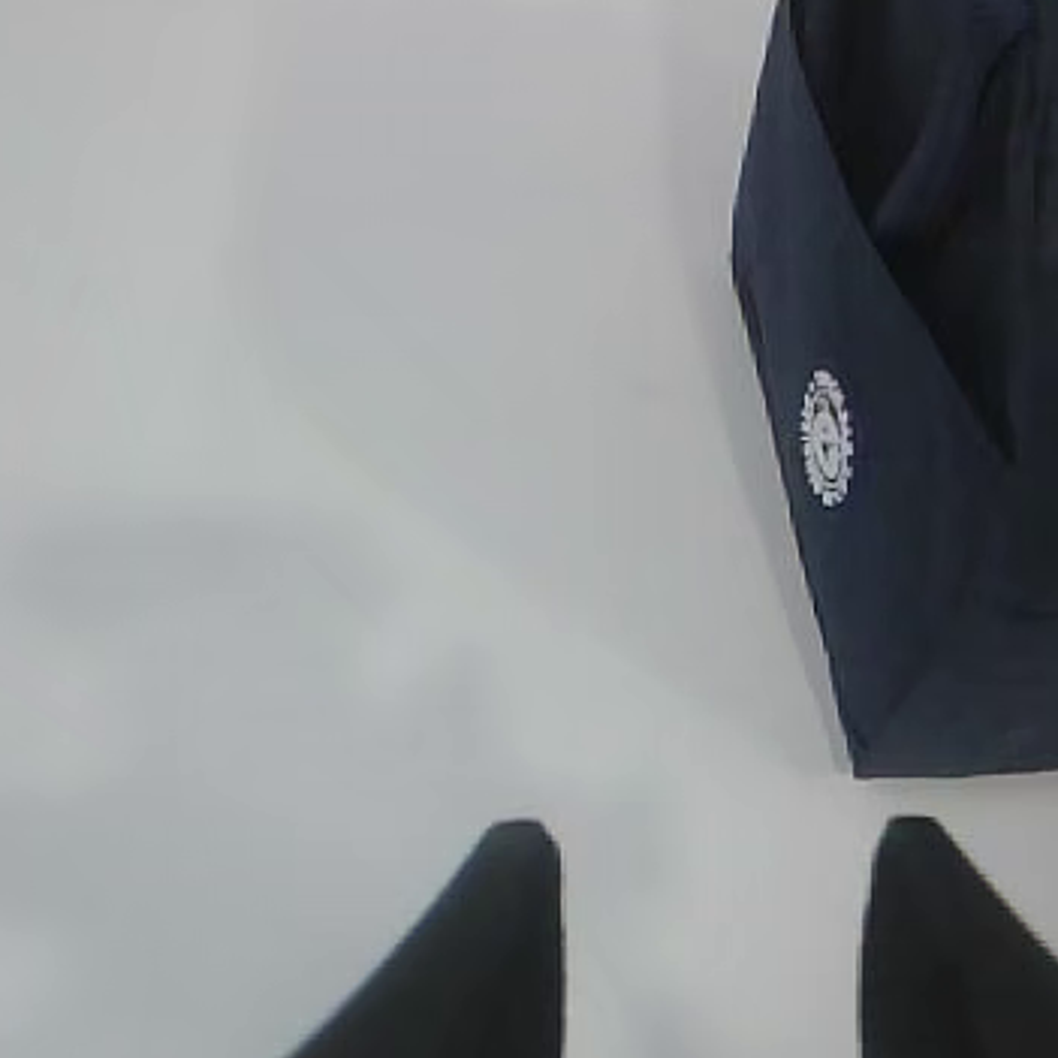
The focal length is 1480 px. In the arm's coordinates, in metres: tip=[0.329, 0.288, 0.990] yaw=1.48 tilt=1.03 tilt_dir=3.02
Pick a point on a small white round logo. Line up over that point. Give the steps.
Small white round logo: at (824, 432)
Spot straight below the gripper: below the image
Error right in the image: about 0.038 m
Error up in the image: about 0.194 m
Image right, in the arm's axes = (cos(yaw), sin(yaw)) = (cos(1.48), sin(1.48)) = (0.091, 0.996)
Image up, in the arm's axes = (-sin(yaw), cos(yaw)) = (-0.996, 0.091)
Move = error right * image right + error up * image up = 0.038 * (0.091, 0.996) + 0.194 * (-0.996, 0.091) = (-0.190, 0.056) m
New position = tip + move = (0.329, 0.288) + (-0.190, 0.056) = (0.139, 0.344) m
Distance to move = sqrt((-0.190)^2 + 0.056^2) = 0.198 m
Already lined up (within 0.02 m)? 0.198 >= 0.02, so no
